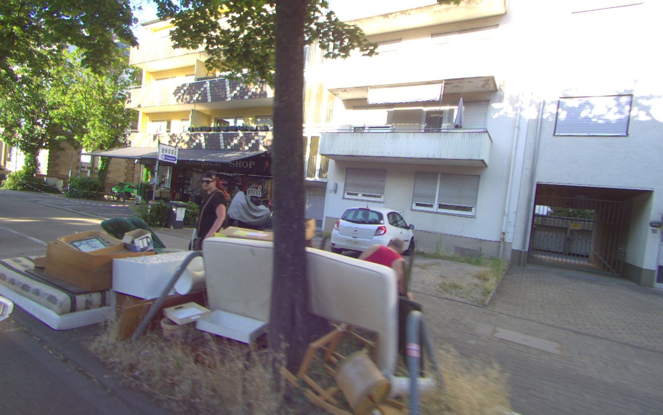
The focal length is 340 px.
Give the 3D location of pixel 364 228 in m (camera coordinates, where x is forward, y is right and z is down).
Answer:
(9.15, 0.83, 0.30)

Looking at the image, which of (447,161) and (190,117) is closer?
(447,161)

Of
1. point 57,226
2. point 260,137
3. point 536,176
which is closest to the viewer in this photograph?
point 57,226

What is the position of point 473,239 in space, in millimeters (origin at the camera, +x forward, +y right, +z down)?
(12815, 5286, 813)

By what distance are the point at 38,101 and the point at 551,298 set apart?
31.8m

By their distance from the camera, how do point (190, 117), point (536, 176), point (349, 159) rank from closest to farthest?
point (536, 176)
point (349, 159)
point (190, 117)

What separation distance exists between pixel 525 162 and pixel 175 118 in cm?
2023

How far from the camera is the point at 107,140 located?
2105cm

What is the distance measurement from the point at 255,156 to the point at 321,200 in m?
3.81

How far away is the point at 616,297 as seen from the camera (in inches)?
329

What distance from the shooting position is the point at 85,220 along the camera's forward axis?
39.5ft

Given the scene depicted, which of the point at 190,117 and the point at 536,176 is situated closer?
the point at 536,176

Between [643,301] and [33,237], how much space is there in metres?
14.5

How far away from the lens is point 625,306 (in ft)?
24.3

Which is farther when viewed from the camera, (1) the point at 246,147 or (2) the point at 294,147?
(1) the point at 246,147

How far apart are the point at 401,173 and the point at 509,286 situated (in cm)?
707

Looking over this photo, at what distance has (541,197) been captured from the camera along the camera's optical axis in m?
13.8

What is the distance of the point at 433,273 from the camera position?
345 inches

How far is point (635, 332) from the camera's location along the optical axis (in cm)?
562

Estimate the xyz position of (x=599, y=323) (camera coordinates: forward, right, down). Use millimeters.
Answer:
(5831, 4554, 1761)

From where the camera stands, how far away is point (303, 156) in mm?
2917

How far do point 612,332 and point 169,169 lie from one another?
26.5 m

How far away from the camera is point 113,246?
4103 mm
